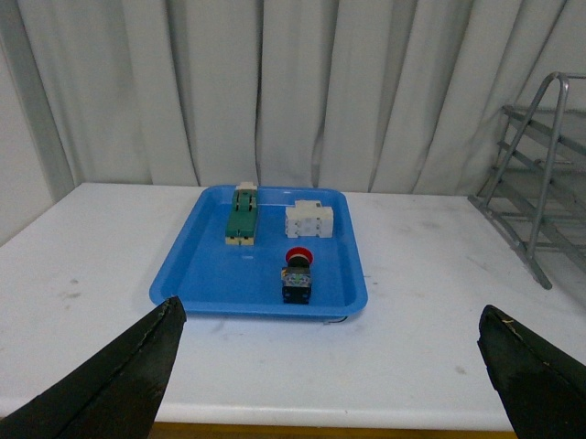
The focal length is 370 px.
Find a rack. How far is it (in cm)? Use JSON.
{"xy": [537, 206], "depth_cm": 51.1}
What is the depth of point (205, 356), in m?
0.398
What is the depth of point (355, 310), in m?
0.418
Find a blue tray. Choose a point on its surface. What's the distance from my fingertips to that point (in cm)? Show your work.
Where the fingertips would meet: at (324, 301), depth ≈ 10.2 cm
Blue tray: at (216, 278), depth ≈ 50.8 cm
Ahead = object depth − fingertip depth = 50.8 − 10.2 = 40.6 cm
Right of the fingertips ≈ -11.5 cm
Down from the fingertips ≈ 5.3 cm
Distance = √(ahead² + right² + down²) = √(40.6² + (-11.5)² + 5.3²) = 42.5 cm
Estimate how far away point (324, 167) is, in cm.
71.0
